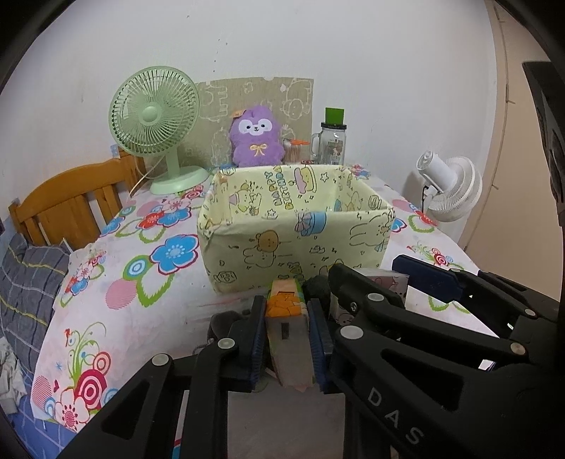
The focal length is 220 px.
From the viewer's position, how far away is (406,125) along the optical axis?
654 mm

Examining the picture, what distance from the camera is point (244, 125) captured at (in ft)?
1.700

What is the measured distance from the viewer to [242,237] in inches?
7.20

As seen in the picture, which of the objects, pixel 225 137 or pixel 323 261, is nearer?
pixel 323 261

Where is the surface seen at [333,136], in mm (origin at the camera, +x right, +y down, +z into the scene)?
(131, -297, 525)

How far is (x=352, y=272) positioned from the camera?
0.110 metres

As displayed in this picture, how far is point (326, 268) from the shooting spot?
0.752 ft

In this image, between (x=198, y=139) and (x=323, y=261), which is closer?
(x=323, y=261)

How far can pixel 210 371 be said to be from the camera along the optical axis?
0.192 ft

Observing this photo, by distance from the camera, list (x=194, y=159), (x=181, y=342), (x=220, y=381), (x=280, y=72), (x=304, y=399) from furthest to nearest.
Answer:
(x=194, y=159) > (x=280, y=72) > (x=181, y=342) > (x=304, y=399) > (x=220, y=381)

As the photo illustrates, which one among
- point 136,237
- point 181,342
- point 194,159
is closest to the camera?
point 181,342

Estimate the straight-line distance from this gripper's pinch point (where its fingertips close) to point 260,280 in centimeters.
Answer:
9.5

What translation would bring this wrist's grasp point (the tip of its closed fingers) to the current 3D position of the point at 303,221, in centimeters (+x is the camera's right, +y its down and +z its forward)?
(1.6, -5.6, 5.6)

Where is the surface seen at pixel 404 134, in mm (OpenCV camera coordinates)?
(471, -441, 678)

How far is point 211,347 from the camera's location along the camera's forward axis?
0.234ft

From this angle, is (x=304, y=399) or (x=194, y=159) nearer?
(x=304, y=399)

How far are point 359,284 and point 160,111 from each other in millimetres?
477

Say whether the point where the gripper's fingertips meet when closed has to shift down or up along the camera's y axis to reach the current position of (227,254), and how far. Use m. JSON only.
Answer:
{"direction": "up", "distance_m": 0.028}

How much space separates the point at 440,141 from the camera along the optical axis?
703 millimetres

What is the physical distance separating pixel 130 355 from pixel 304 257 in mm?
216

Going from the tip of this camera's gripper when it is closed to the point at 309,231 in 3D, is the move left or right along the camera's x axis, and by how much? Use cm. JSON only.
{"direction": "right", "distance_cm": 2.2}

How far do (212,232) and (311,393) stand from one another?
16.1 cm

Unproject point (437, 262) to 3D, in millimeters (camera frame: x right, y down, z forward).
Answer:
(241, 25, 283)

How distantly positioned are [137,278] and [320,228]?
0.256 metres

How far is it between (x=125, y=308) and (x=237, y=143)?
1.582 ft

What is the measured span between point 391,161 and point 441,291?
805 mm

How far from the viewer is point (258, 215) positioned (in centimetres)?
33.6
